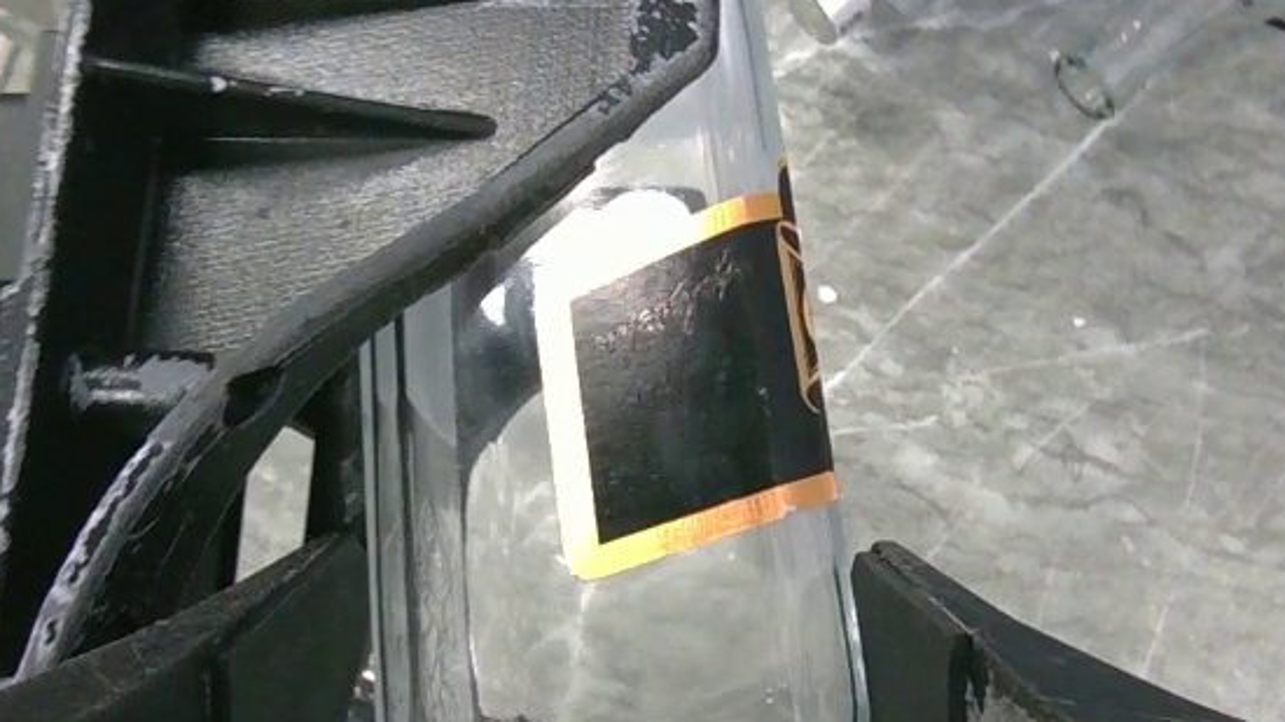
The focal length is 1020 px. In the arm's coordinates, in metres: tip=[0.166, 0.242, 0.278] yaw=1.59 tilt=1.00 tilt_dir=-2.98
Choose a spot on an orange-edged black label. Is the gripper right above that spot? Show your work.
Orange-edged black label: pixel (681, 379)
Going straight down, the gripper lands at: (607, 566)
Error right in the picture ≈ 0.013 m
Error up in the picture ≈ 0.025 m
Picture right, in the arm's axes = (cos(yaw), sin(yaw)) = (cos(1.59), sin(1.59)) = (-0.019, 1.000)
Picture up, in the arm's axes = (-sin(yaw), cos(yaw)) = (-1.000, -0.019)
Move = error right * picture right + error up * picture up = 0.013 * (-0.019, 1.000) + 0.025 * (-1.000, -0.019) = (-0.025, 0.013) m
Target = tip + move = (0.166, 0.242) + (-0.025, 0.013) = (0.141, 0.255) m
Distance to move = sqrt((-0.025)^2 + 0.013^2) = 0.028 m
Lined up (within 0.02 m)? 0.028 >= 0.02, so no
